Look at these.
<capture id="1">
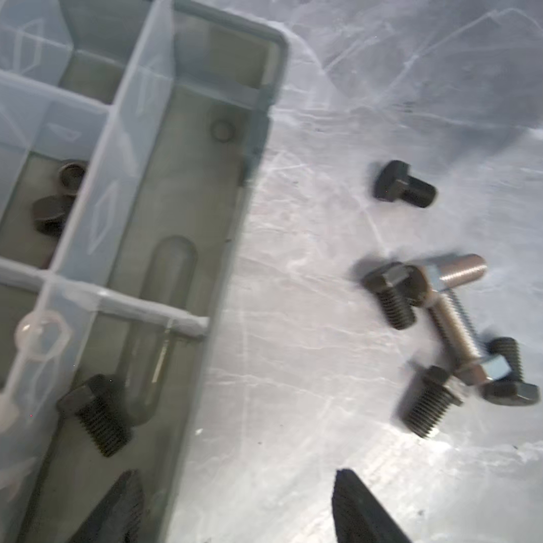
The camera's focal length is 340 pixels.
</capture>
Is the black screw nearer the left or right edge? Left.
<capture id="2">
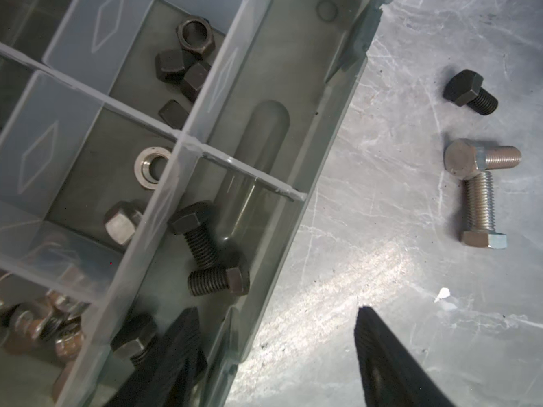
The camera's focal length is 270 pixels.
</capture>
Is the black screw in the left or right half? Right.
